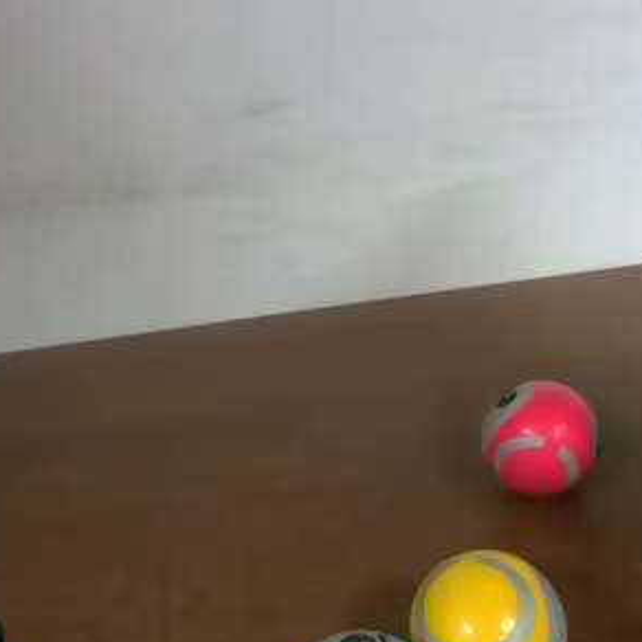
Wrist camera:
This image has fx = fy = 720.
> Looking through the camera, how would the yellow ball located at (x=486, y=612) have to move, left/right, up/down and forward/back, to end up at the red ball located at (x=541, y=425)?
Right: 4.4cm, up: 6.1cm, forward: 10.0cm
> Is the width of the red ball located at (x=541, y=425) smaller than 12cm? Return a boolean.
True
